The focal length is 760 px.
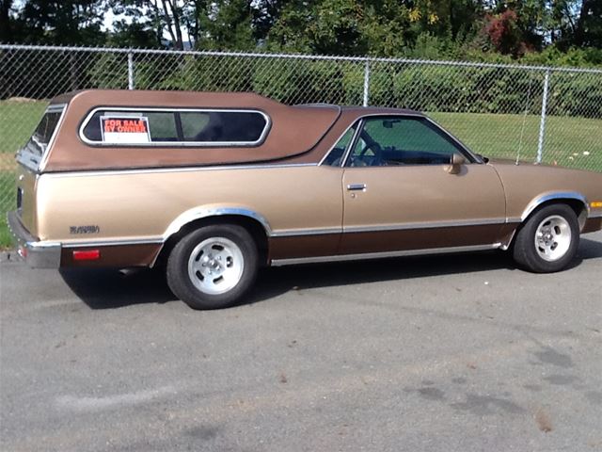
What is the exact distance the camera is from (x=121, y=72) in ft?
44.8

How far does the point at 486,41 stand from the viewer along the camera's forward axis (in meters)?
34.8

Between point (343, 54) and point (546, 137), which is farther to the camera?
point (343, 54)

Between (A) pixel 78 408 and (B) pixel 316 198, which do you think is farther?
(B) pixel 316 198

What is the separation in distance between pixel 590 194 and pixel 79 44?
3182 centimetres

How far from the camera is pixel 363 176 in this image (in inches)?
250

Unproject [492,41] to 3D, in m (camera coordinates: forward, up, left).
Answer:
(34.97, 8.42, -8.76)

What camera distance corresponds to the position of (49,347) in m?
5.17

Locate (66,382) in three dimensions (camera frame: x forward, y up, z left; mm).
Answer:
(4590, -941, 1410)

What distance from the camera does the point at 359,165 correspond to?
6434mm

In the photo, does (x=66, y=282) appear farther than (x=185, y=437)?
Yes

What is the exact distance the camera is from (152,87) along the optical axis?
40.0ft

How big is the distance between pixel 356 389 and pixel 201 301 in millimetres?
1770

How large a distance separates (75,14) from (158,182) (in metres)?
33.5

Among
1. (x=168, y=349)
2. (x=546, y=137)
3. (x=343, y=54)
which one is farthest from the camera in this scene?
(x=343, y=54)

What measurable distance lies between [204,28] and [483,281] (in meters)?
28.0

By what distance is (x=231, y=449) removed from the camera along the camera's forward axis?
12.5ft

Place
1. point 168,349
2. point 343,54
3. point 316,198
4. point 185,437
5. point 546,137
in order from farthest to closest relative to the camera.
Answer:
point 343,54, point 546,137, point 316,198, point 168,349, point 185,437

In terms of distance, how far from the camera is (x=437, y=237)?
6.71 m

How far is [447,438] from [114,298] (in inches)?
129

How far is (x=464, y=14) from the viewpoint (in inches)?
1412

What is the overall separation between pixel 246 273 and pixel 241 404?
71.8 inches

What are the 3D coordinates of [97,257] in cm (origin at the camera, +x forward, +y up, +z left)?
(556, -23, 148)
